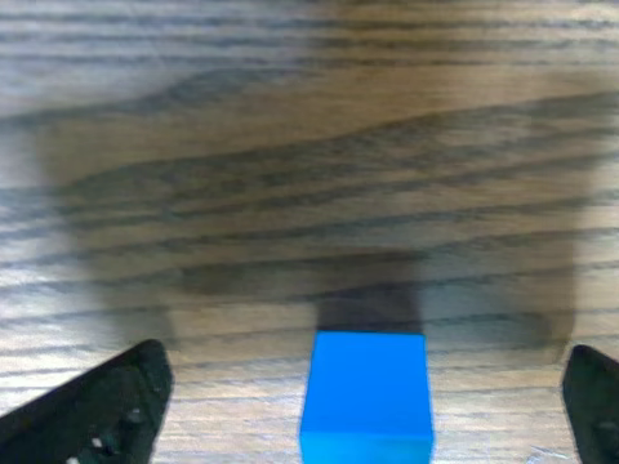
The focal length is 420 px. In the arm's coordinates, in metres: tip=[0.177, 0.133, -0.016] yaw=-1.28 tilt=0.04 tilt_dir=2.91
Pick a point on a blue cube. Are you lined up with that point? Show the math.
Blue cube: pixel (368, 395)
Going straight down, the gripper lands at: (365, 365)
Offset right in the image ≈ 0.001 m
Offset up in the image ≈ 0.006 m, ignoring height (the point only appears below the landing spot because of the viewpoint)
Image right, in the arm's axes = (cos(yaw), sin(yaw)) = (cos(-1.28), sin(-1.28)) = (0.287, -0.958)
Image up, in the arm's axes = (-sin(yaw), cos(yaw)) = (0.958, 0.287)
Move = offset right × image right + offset up × image up = 0.001 × (0.287, -0.958) + 0.006 × (0.958, 0.287) = (0.006, 0.001) m
Target = tip + move = (0.177, 0.133) + (0.006, 0.001) = (0.183, 0.134) m
Distance to move = √(0.006² + 0.001²) = 0.006 m
Lined up (within 0.02 m)? 0.006 < 0.02, so yes
